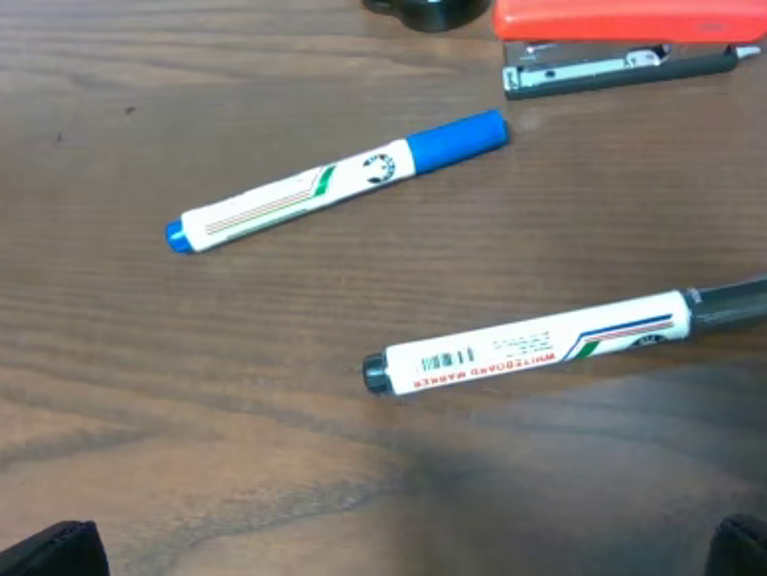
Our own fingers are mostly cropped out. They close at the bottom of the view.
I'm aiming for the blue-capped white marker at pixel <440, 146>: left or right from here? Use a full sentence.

The blue-capped white marker at pixel <440, 146> is positioned to the gripper's right.

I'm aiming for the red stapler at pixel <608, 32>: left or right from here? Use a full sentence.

The red stapler at pixel <608, 32> is positioned to the gripper's right.

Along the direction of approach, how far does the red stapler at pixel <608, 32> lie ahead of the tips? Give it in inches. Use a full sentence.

In the gripper's forward direction, the gap from the tips to the red stapler at pixel <608, 32> measures 7.7 in.

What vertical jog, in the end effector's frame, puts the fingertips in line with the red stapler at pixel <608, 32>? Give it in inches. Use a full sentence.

For the arm to point straight at the red stapler at pixel <608, 32>, its up/down shift in the gripper frame is 2.9 in up.

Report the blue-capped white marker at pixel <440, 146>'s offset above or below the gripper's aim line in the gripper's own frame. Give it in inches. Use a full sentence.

The gripper's vertical error to the blue-capped white marker at pixel <440, 146>, expressed in its own frame, is 1.3 in up.

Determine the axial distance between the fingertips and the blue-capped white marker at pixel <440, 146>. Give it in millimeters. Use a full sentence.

Only counting the approach direction, the blue-capped white marker at pixel <440, 146> is forward of the fingertip plane by 183 mm.

